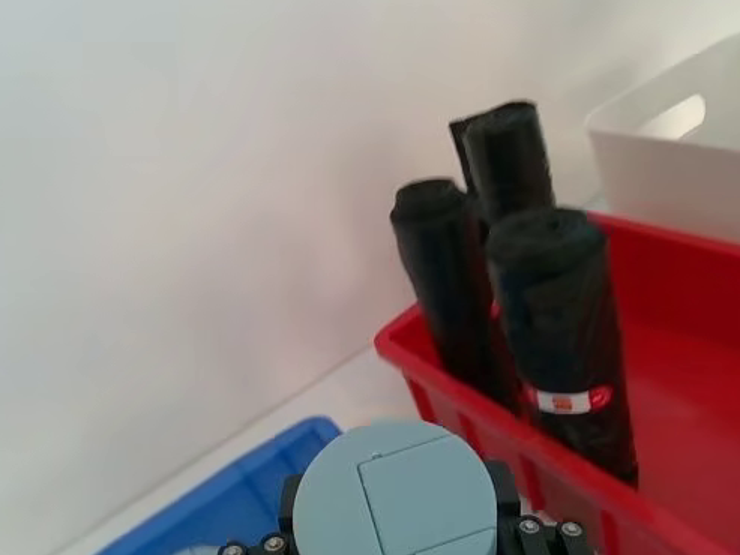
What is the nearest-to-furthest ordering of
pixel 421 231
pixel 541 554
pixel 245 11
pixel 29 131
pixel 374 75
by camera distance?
1. pixel 541 554
2. pixel 421 231
3. pixel 29 131
4. pixel 245 11
5. pixel 374 75

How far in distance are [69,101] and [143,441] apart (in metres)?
0.215

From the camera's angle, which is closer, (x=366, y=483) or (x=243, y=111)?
(x=366, y=483)

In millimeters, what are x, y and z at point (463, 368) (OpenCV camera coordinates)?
(50, 49, 317)

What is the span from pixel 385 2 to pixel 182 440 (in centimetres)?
32.6

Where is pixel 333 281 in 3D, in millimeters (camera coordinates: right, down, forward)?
(-26, 3, 434)

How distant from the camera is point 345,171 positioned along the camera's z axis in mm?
417

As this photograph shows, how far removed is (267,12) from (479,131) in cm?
15.3

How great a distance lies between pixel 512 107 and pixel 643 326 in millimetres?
171

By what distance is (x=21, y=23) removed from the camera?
0.301m

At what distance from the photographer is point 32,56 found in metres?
0.307

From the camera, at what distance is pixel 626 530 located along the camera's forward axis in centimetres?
23.7

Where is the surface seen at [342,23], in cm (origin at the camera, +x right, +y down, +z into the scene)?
(-1.7, -16.5, 38.8)

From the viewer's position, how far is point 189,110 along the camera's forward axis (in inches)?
13.92

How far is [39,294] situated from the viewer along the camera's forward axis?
0.335 m

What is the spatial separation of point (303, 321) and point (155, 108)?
0.568 feet

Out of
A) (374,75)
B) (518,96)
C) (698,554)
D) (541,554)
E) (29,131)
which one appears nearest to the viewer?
(541,554)

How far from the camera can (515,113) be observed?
0.323 meters

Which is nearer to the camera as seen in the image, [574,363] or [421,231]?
[574,363]

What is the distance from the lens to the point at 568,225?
20.7cm

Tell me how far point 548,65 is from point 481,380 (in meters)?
0.297

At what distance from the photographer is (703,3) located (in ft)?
1.843

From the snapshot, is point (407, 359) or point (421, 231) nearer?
point (421, 231)
